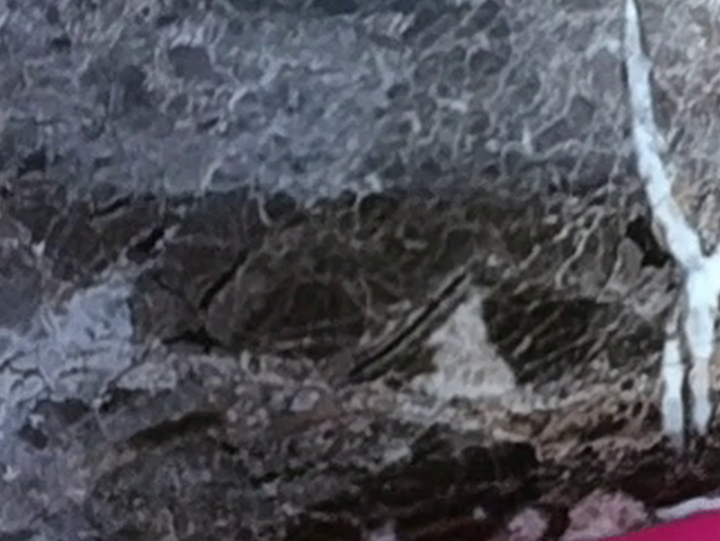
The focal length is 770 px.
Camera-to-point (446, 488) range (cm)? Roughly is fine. 11 centimeters, roughly.
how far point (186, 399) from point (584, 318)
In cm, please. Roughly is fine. Around 6 centimeters, point to point.
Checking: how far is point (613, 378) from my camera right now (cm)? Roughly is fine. Roughly 11 centimeters from the viewpoint.
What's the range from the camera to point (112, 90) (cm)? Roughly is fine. Depth: 10 centimeters.
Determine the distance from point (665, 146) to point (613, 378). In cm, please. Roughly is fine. Straight line: 4 centimeters.
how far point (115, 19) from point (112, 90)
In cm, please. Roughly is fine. It comes to 1 centimeter.
